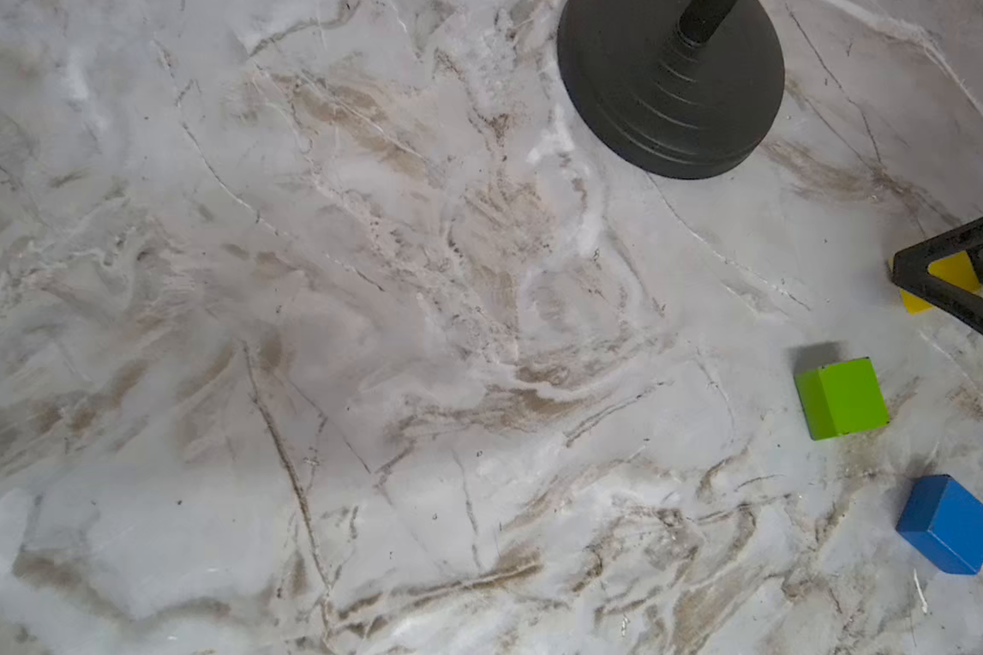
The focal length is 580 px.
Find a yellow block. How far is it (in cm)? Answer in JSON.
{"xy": [952, 273], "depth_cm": 28.7}
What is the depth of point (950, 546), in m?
0.251
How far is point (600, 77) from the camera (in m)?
0.263
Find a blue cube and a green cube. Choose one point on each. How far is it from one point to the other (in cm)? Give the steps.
Blue cube: at (948, 526), depth ≈ 25.3 cm
Green cube: at (841, 398), depth ≈ 25.5 cm
Gap across the image ≈ 6.9 cm
Depth gap = 25.5 - 25.3 = 0.2 cm
Distance = sqrt(gap across the image^2 + depth gap^2) = sqrt(6.9^2 + 0.2^2) = 6.9 cm
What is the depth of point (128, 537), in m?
0.202
